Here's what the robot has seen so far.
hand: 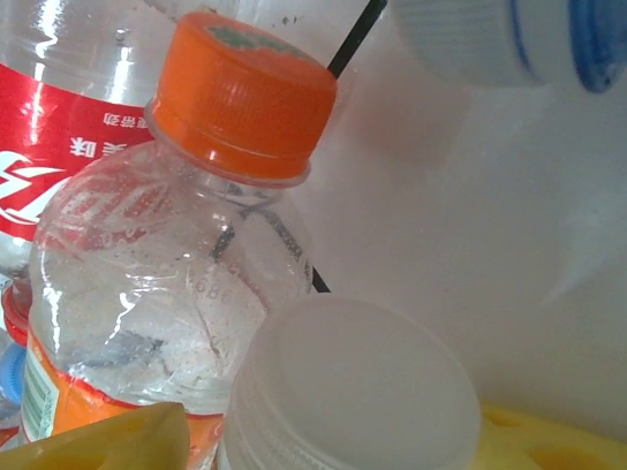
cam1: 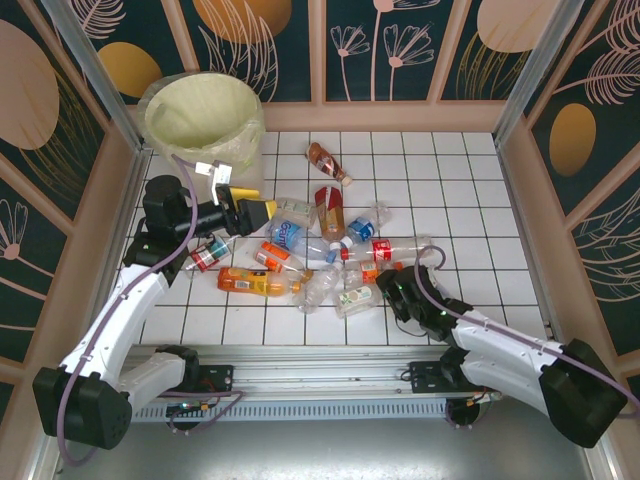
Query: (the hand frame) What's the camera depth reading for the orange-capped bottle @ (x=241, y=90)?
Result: 77 mm
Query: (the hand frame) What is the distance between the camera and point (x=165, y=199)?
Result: 90 mm
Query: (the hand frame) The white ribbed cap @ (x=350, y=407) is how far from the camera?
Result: 63 mm
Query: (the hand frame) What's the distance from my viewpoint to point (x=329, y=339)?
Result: 72 mm
